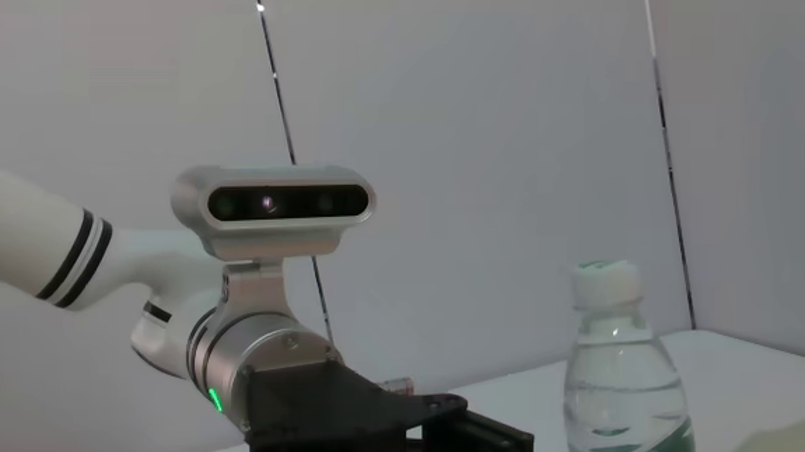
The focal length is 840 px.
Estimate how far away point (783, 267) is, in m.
0.81
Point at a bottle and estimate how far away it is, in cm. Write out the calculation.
Position in the image: (630, 435)
Opposite edges: (569, 440), (691, 423)
Apparent size = sqrt((691 - 569)**2 + (440 - 423)**2) = 123 px
Actual size ~ 5.9 cm
Depth = focal length * actual size / apparent size = 840 * 5.9 / 123 = 40.3 cm
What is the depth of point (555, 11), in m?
0.90
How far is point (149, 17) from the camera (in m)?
0.79
